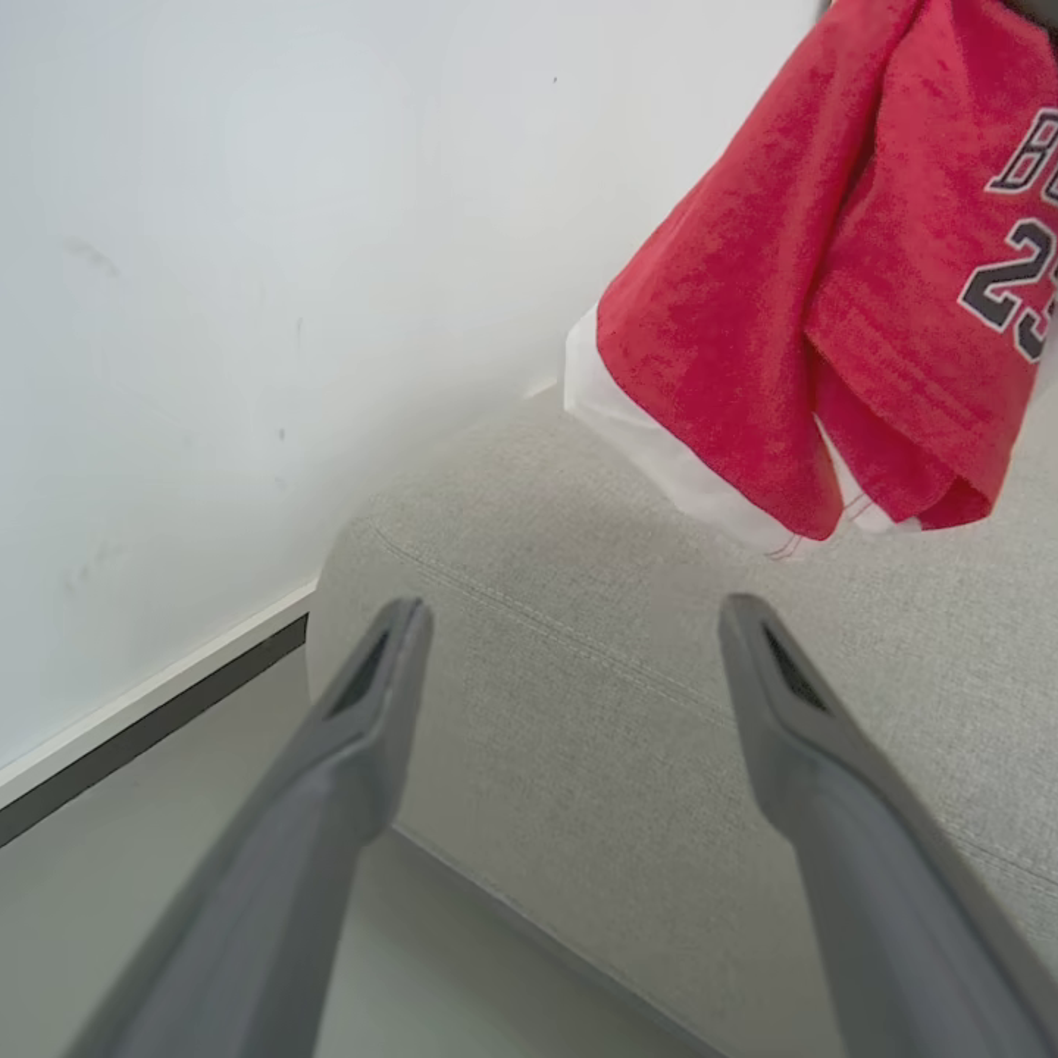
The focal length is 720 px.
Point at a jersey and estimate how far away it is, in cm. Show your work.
Position in the image: (851, 279)
Edges: (717, 160), (1029, 400)
Apparent span = √((1029 - 717)² + (400 - 160)²) = 394 px
Physical span ≈ 12.3 cm
Distance from the camera = focal length · physical span / apparent span = 720 · 12.3 / 394 = 22.5 cm
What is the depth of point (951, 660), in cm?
39.0
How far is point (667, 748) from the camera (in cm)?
37.4
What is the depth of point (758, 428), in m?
0.254
